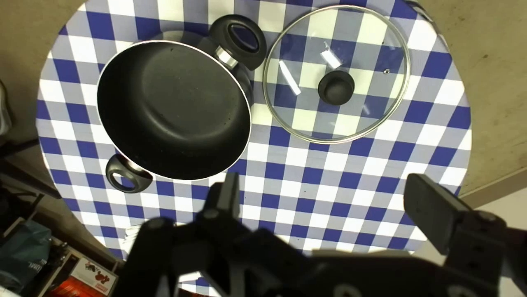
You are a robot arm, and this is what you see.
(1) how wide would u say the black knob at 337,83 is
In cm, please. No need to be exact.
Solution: 6
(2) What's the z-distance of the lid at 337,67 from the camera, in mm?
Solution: 515
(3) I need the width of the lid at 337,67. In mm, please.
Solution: 248
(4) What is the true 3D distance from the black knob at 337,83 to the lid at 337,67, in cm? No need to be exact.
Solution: 5
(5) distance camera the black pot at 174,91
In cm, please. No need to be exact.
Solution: 56
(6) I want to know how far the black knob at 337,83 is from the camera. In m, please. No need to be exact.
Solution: 0.48
